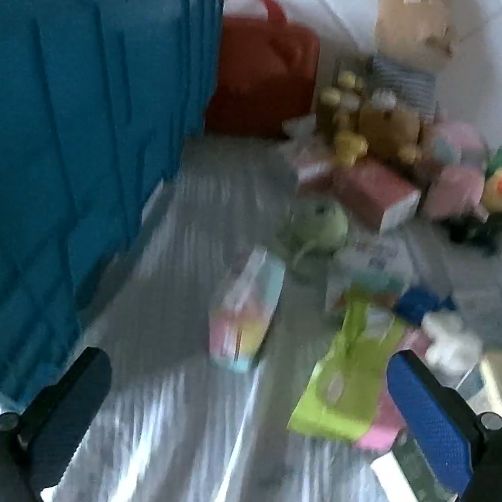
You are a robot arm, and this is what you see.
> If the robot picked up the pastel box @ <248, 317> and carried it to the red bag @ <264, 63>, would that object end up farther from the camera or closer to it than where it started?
farther
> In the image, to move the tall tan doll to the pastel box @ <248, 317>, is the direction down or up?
down
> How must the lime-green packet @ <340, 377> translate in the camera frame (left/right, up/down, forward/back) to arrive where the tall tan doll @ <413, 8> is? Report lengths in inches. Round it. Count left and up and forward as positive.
-8, +21, +6
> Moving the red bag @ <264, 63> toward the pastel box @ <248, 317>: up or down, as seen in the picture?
down
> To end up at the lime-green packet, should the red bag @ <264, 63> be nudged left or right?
right
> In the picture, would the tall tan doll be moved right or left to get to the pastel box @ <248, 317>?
left
